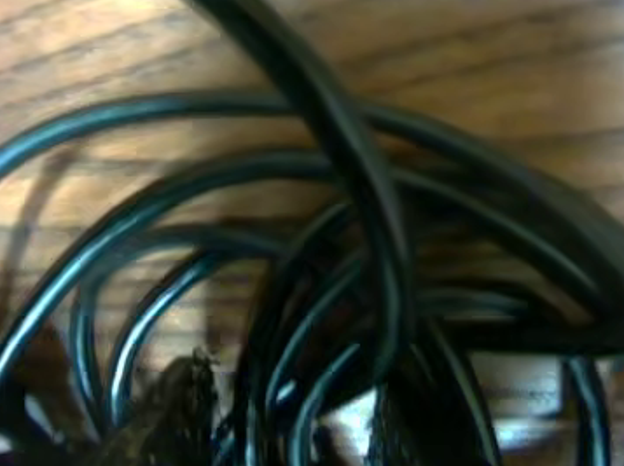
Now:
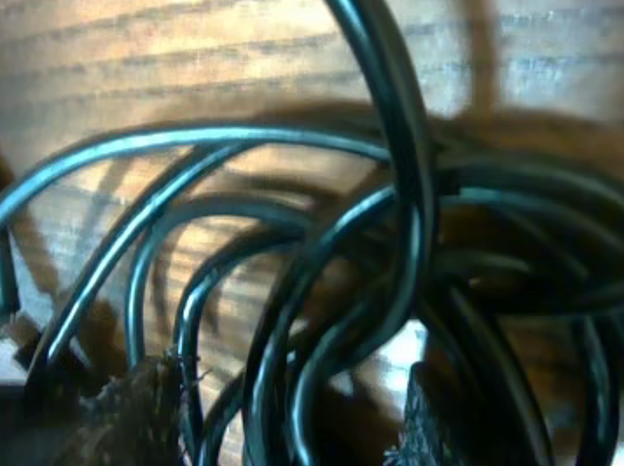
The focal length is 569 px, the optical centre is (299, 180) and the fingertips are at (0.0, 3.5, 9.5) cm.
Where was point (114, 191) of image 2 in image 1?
[38, 218]
